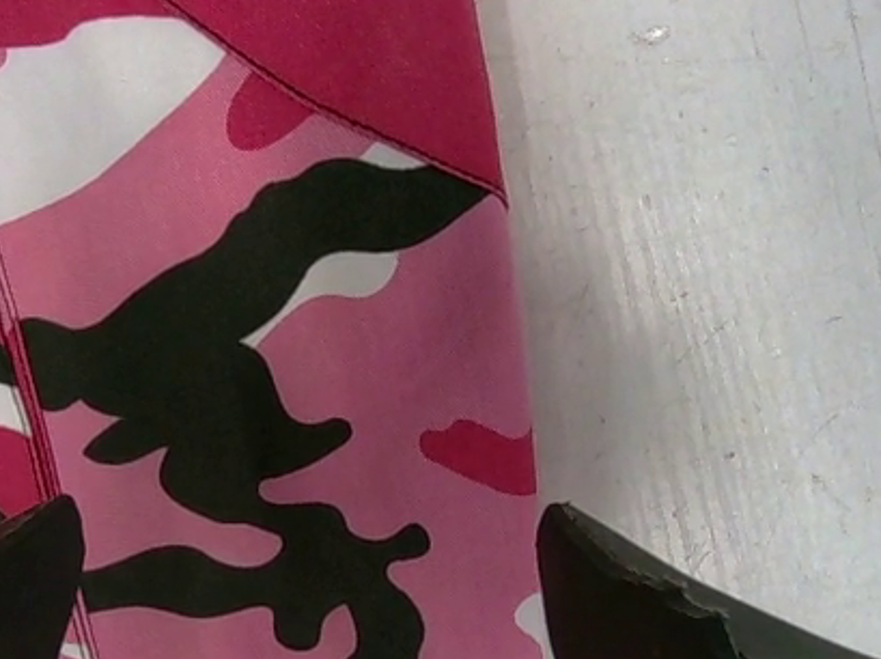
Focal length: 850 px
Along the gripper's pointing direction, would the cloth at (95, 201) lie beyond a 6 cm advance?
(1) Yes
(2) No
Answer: (1) Yes
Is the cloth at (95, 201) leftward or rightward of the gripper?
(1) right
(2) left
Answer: (2) left
